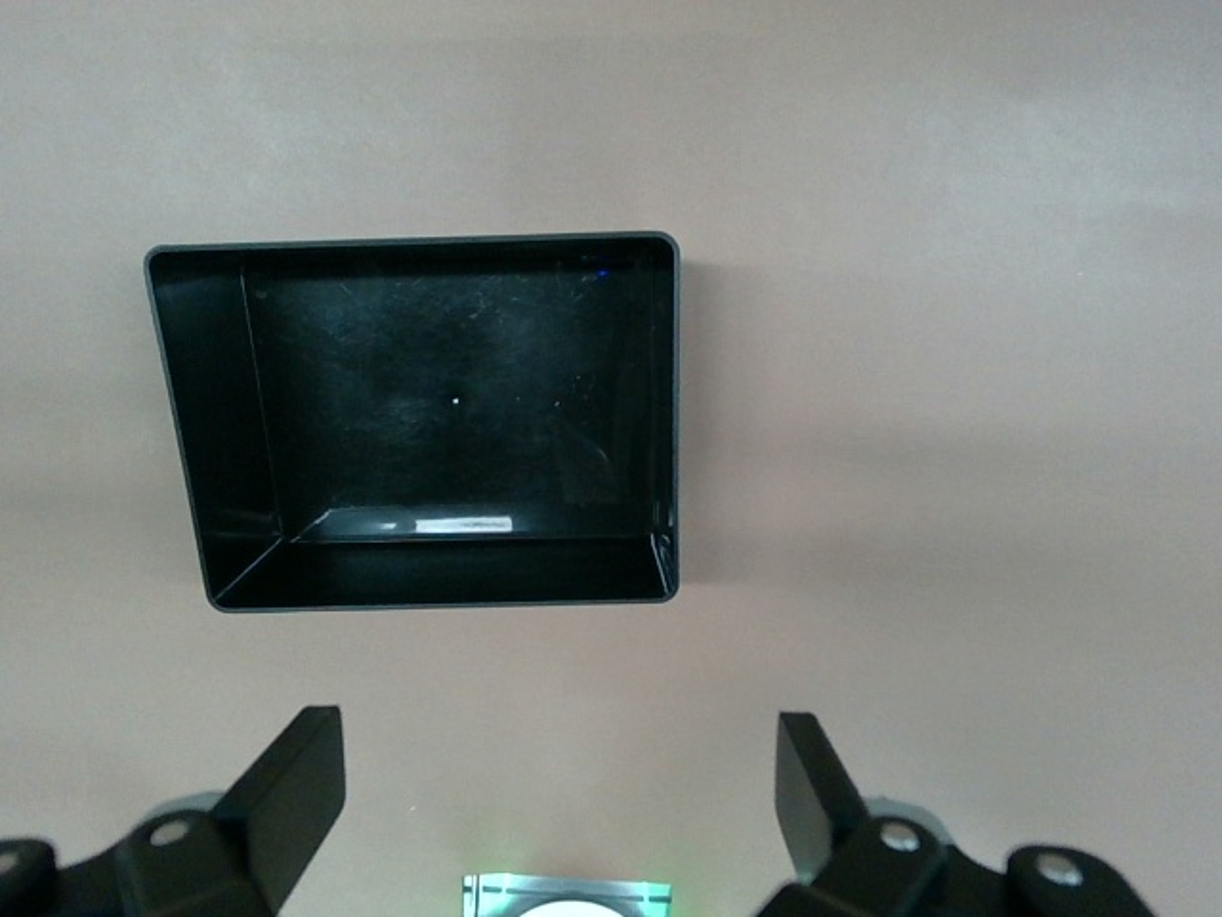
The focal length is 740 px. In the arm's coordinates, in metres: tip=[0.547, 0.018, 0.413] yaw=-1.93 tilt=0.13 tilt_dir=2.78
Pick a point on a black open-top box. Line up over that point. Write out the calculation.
Black open-top box: at (426, 421)
Spot straight below the gripper: (595, 408)
Error right in the picture ≈ -0.130 m
Error up in the picture ≈ -0.008 m
Picture right, in the arm's axes = (cos(yaw), sin(yaw)) = (cos(-1.93), sin(-1.93)) = (-0.352, -0.936)
Picture up, in the arm's axes = (-sin(yaw), cos(yaw)) = (0.936, -0.352)
Move = error right × picture right + error up × picture up = -0.130 × (-0.352, -0.936) + (-0.008) × (0.936, -0.352) = (0.038, 0.124) m
Target = tip + move = (0.547, 0.018) + (0.038, 0.124) = (0.585, 0.142) m
Length of the move = √(0.038² + 0.124²) = 0.130 m
Lined up before the move (within 0.02 m)? 0.130 ≥ 0.02, so no
